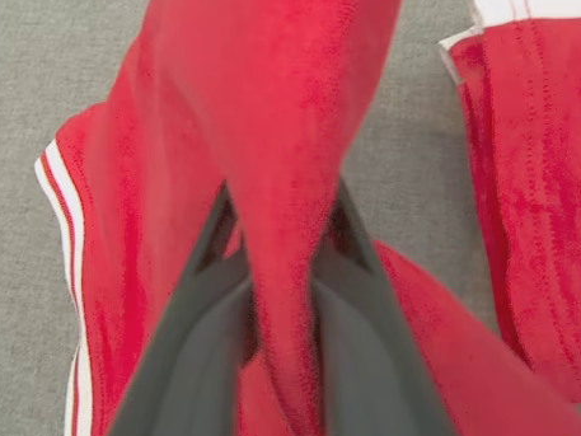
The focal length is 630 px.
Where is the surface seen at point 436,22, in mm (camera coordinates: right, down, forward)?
(61, -81, 254)

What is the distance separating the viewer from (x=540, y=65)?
0.194 metres

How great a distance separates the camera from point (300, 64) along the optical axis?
8.3 centimetres

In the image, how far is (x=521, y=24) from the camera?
0.197 m

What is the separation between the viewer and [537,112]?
19.4 cm

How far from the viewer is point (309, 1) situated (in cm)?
8.2

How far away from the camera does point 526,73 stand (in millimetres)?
194

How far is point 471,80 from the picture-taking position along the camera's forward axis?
0.198m

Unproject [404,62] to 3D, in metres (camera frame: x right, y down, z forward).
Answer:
(0.047, -0.063, 0.253)

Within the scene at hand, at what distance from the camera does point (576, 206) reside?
194 mm

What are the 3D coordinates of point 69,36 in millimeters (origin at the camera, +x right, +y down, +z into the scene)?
(-109, -89, 294)

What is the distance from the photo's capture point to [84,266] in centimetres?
25.0
